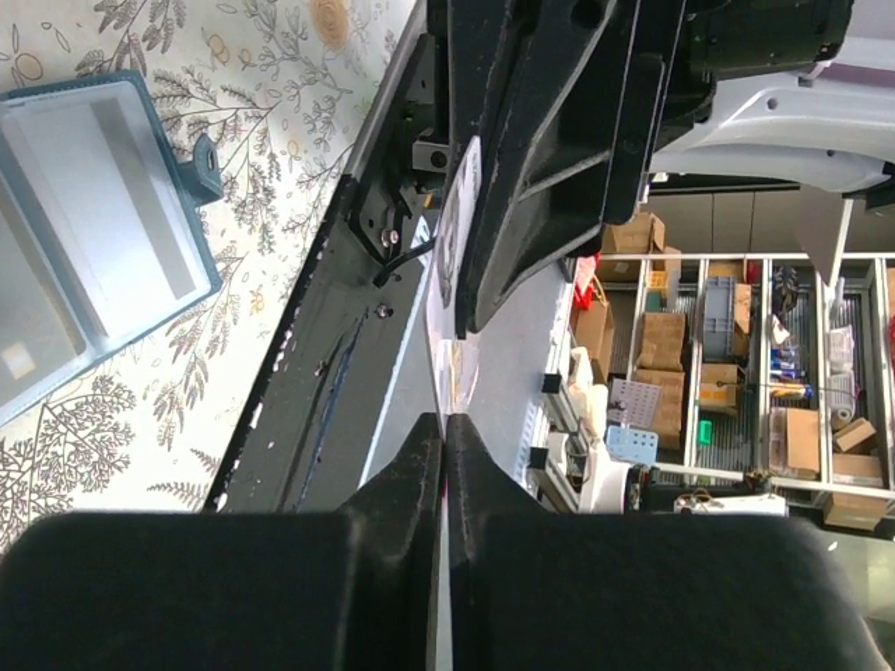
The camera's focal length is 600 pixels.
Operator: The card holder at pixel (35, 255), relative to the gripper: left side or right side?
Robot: left
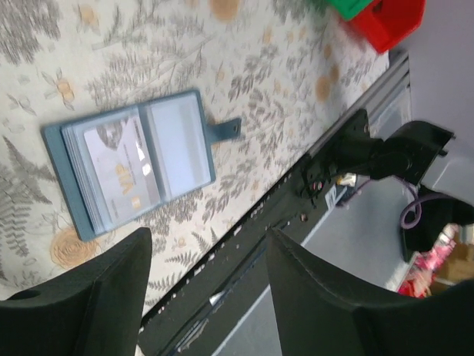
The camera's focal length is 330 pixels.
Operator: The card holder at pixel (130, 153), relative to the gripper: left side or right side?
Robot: left
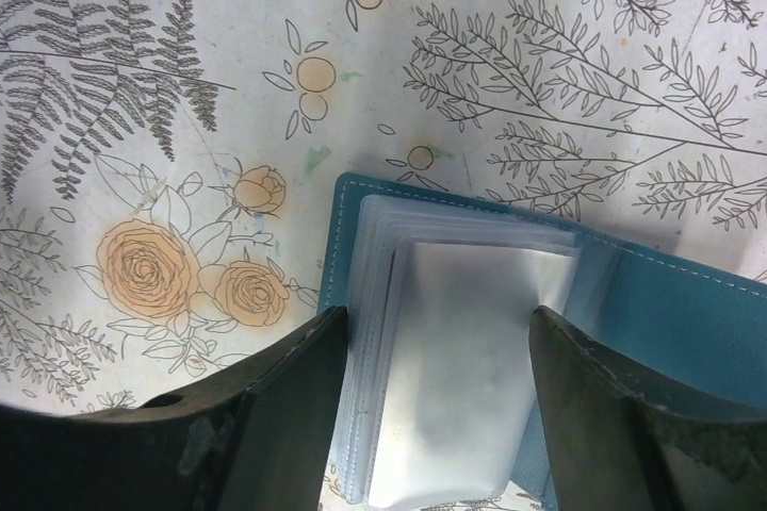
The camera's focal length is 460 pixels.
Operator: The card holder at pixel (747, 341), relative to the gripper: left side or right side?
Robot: right
